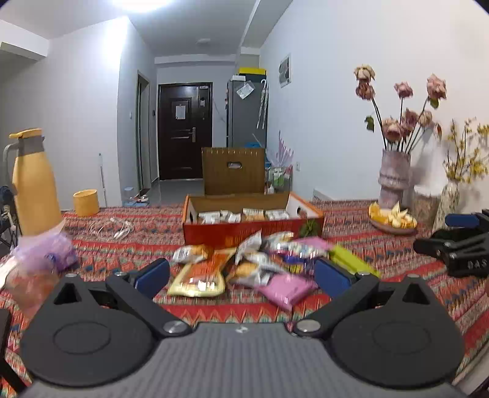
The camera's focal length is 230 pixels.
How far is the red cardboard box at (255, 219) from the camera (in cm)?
53.1
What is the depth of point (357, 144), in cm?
118.8
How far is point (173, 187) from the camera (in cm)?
414.9
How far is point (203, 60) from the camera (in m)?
4.002
